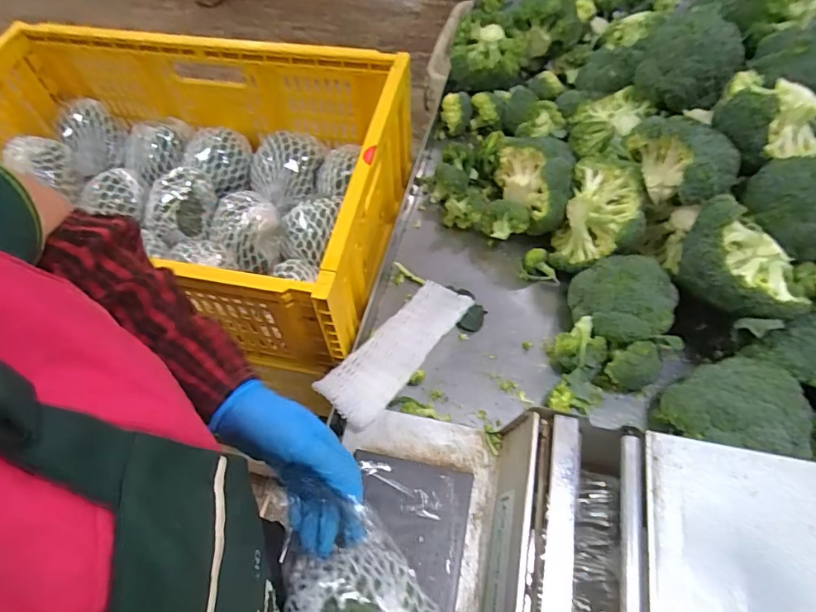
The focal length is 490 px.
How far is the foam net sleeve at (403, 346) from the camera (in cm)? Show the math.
Endpoints: (334, 410), (461, 295)
Real size ≈ 20.3 cm
Apparent size = √((461 - 334)² + (410 - 295)²) = 171 px
Distance = focal length × real size / apparent size = 490 × 20.3 / 171 = 58.2 cm
